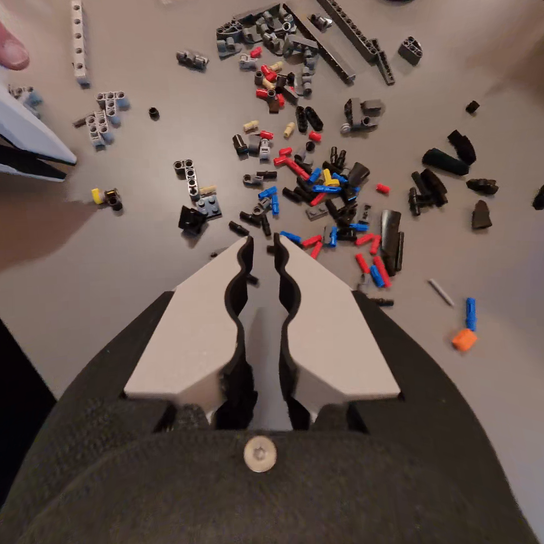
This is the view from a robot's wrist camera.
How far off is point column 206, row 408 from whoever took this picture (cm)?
7.0 centimetres
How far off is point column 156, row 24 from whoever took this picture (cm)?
24.0 centimetres
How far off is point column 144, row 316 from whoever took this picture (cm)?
8.3 centimetres
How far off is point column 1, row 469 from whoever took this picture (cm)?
23.1 centimetres
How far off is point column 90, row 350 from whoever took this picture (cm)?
17.5 centimetres
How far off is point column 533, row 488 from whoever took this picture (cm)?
18.5 centimetres
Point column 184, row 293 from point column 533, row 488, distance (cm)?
25.5 centimetres
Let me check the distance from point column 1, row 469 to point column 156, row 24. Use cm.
41.3 centimetres
